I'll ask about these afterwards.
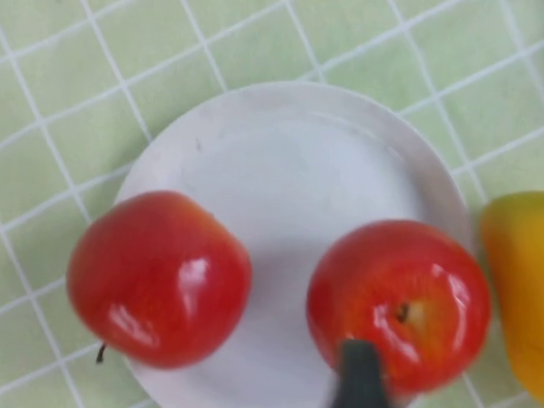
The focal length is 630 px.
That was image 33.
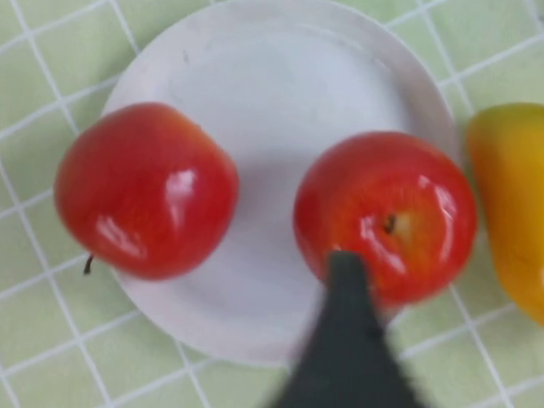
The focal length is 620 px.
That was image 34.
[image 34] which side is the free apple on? left
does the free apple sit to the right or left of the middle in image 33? left
